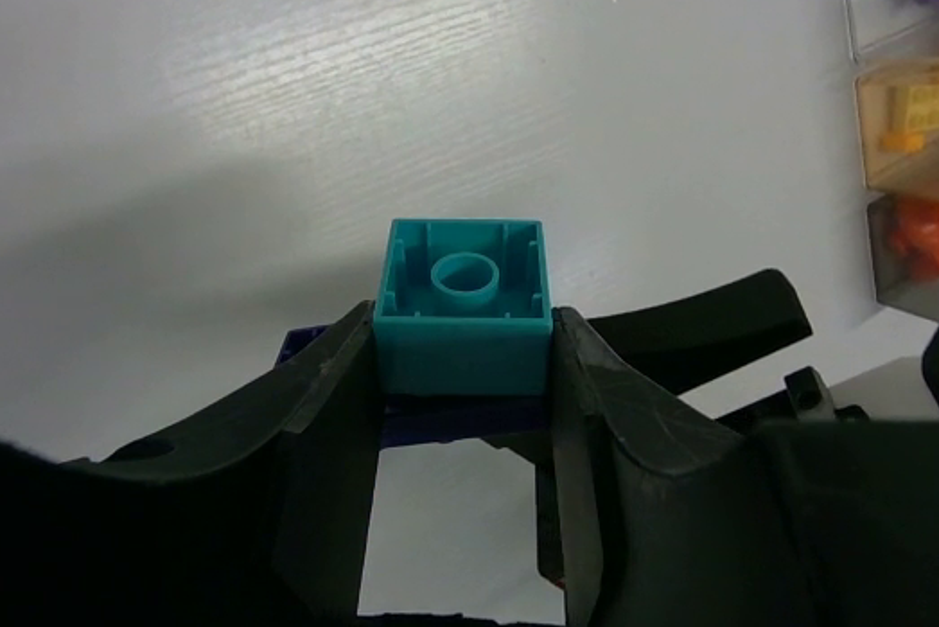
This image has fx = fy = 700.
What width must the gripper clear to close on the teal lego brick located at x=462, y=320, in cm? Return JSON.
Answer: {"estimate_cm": 3.2}
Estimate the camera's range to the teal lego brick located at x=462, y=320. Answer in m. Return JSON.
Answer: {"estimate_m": 0.123}
